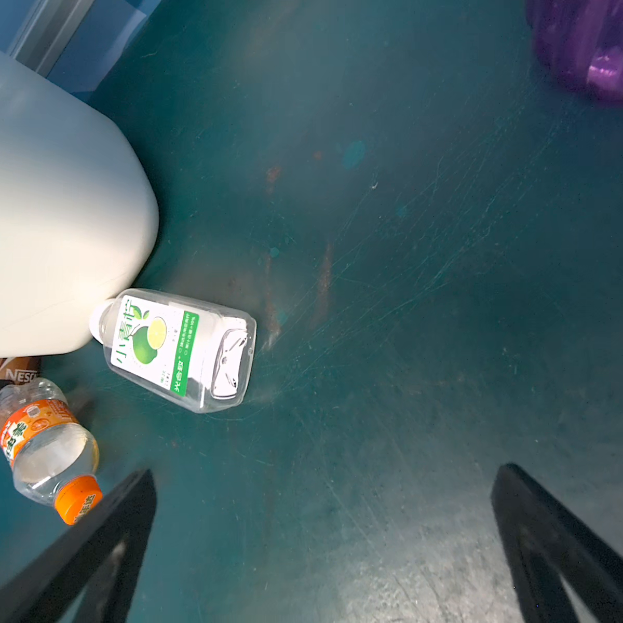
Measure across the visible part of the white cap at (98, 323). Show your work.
Physical size ≈ 3.3 cm
Edges: (94, 337), (105, 300)
Size in the image = √((105 - 94)² + (337 - 300)²) = 39 px
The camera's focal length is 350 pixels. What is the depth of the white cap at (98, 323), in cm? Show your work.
Distance from the camera = focal length × physical size / size in the image = 350 × 3.3 / 39 = 29.6 cm
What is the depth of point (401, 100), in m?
0.22
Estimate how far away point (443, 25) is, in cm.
21.4
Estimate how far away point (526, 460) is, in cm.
16.3
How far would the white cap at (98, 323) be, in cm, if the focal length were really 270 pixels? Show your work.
Distance from the camera = focal length × physical size / size in the image = 270 × 3.3 / 39 = 22.8 cm
